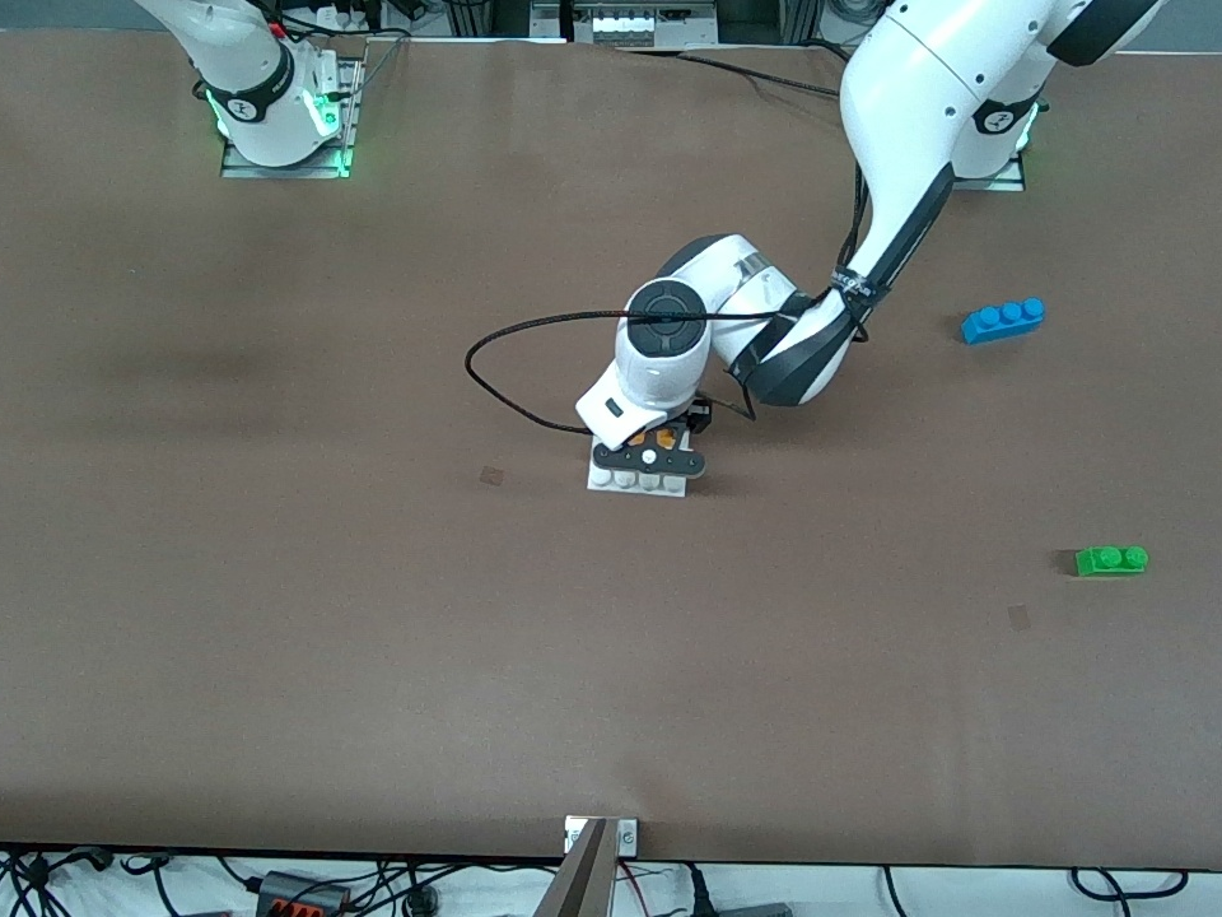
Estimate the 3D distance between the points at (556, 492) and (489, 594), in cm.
15.9
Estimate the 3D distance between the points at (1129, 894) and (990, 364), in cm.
66.8
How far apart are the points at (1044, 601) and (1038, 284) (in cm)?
46.0
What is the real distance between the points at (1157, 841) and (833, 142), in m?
1.030
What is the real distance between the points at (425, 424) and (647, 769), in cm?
53.4
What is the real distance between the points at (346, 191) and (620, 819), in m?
0.962
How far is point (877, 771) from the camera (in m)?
0.991
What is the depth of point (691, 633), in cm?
104.4
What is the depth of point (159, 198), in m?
1.256
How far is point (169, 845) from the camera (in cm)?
96.6
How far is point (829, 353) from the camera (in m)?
0.743
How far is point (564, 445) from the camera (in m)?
1.121
